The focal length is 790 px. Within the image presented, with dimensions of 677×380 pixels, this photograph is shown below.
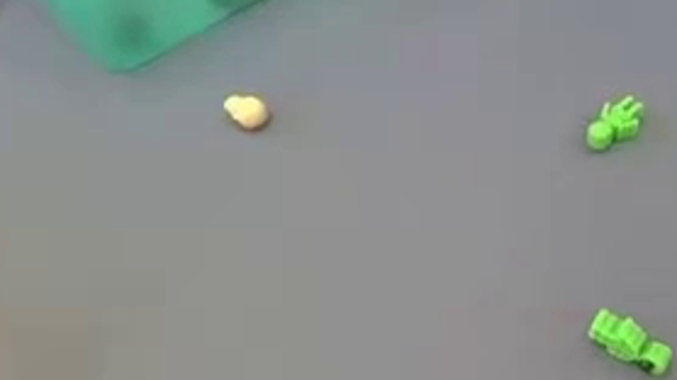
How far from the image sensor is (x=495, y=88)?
1.410 ft

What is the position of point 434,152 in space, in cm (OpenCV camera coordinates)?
(5.0, -1.9, 41.0)

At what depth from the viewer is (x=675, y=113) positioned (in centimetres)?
38.9

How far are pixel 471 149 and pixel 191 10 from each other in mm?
200

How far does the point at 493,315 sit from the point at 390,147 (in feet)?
0.39

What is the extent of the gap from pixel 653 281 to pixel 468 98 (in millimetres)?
149

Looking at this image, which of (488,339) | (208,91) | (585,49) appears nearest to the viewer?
(488,339)

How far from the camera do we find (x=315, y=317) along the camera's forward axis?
0.36 m

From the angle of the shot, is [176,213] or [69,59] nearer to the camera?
[176,213]

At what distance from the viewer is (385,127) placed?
42.8 cm

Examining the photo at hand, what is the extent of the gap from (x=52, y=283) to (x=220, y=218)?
85 mm

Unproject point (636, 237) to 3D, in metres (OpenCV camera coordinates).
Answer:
(0.137, 0.021, 0.346)

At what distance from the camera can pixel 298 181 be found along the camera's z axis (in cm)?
41.6

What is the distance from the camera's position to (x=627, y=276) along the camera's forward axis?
0.33 m

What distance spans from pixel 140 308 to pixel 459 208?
15.7 cm

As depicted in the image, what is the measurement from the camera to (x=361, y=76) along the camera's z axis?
18.07 inches

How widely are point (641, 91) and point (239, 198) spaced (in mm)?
216

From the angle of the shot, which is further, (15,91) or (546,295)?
(15,91)

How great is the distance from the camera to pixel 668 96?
1.306ft

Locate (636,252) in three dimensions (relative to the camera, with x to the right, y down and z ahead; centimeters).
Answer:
(13.5, 2.7, 34.1)

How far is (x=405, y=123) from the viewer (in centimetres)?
42.8

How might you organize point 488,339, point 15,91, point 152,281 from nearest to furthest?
1. point 488,339
2. point 152,281
3. point 15,91

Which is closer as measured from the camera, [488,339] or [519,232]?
[488,339]
